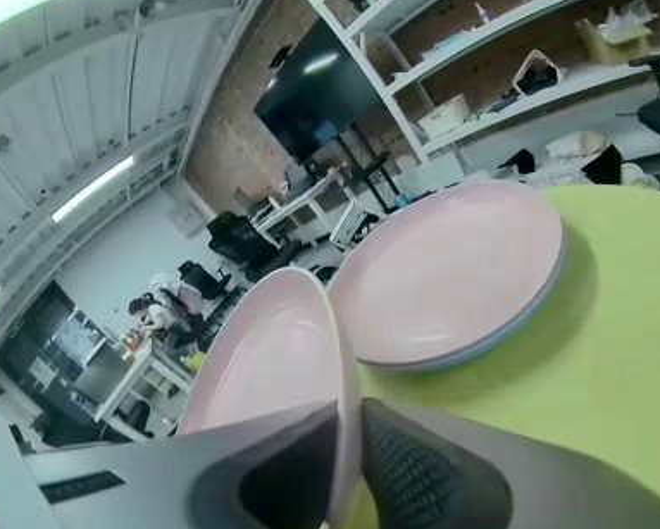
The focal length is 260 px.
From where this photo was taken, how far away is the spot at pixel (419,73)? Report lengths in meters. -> 1.212 meters
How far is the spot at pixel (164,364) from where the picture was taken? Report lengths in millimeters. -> 2618 millimeters
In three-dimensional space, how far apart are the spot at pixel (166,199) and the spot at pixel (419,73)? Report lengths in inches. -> 210.2 inches
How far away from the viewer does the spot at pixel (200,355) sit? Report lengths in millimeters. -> 2768 millimeters
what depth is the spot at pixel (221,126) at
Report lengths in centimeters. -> 333.6 centimeters
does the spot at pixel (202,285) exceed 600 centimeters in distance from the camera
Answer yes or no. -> no
